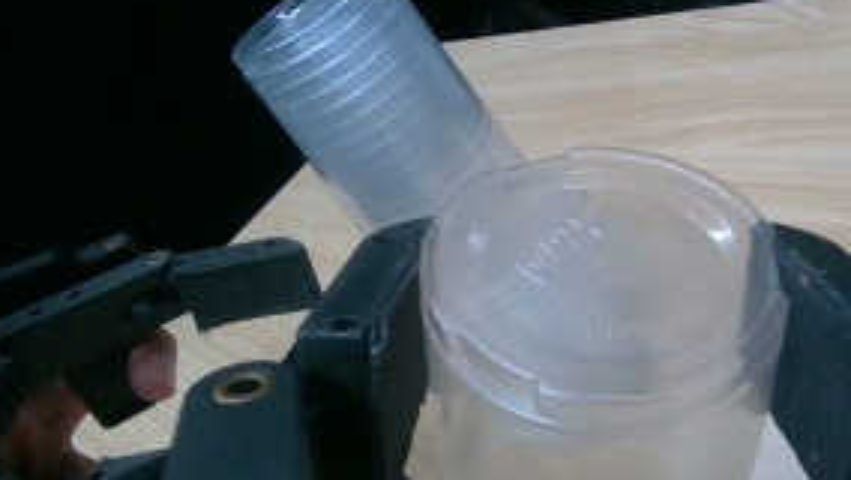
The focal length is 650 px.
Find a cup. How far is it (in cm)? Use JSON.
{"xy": [603, 304], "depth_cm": 8.4}
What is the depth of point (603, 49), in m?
0.488
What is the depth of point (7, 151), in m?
0.961
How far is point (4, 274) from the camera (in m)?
0.190
